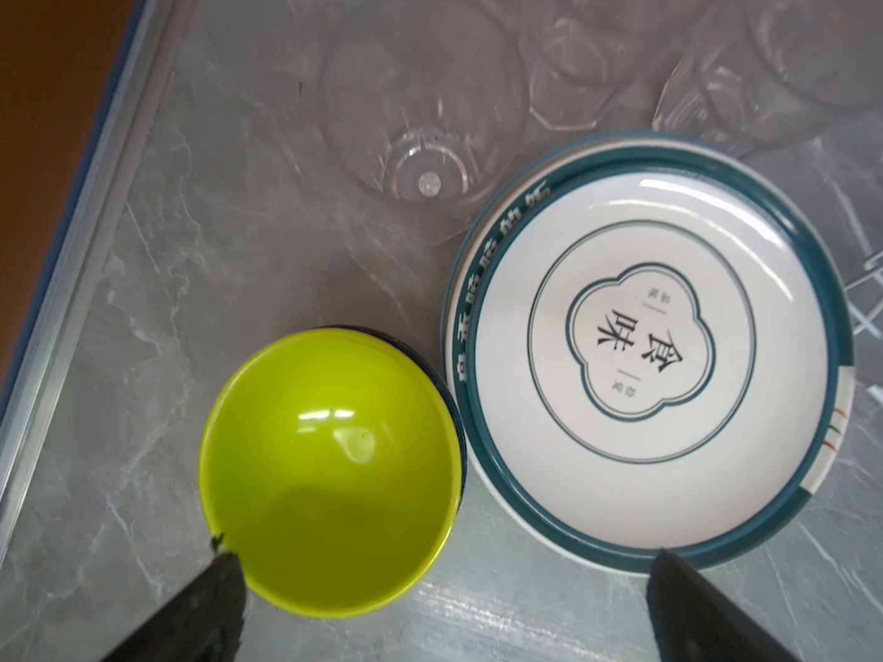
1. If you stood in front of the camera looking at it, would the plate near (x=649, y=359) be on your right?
No
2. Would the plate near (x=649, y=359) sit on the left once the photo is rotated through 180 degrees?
Yes
